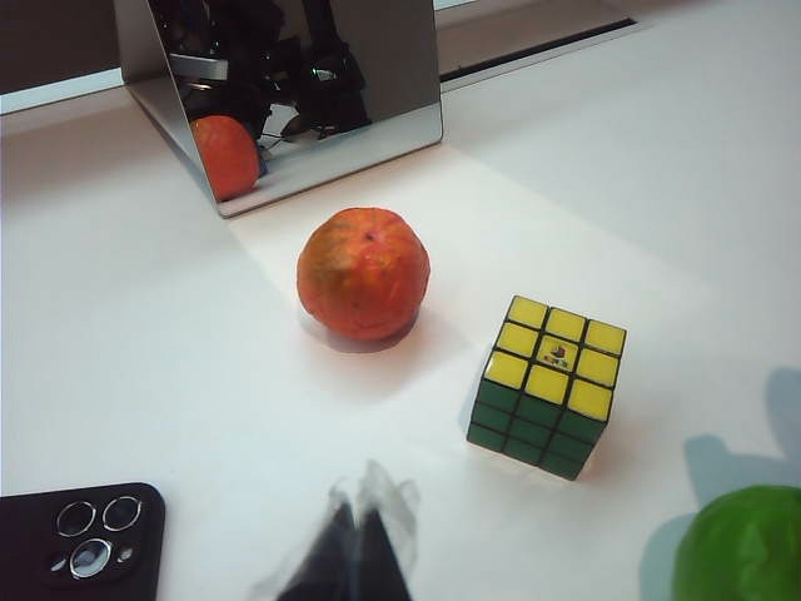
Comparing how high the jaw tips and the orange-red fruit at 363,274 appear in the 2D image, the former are lower.
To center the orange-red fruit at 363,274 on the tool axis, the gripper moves 1.7 centimeters left and 4.8 centimeters down.
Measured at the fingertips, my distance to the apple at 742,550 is 20.4 centimeters.
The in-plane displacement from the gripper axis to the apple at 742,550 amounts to 14.1 centimeters right and 11.8 centimeters down.
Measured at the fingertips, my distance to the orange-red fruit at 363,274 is 20.1 centimeters.
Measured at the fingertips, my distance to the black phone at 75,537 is 21.3 centimeters.
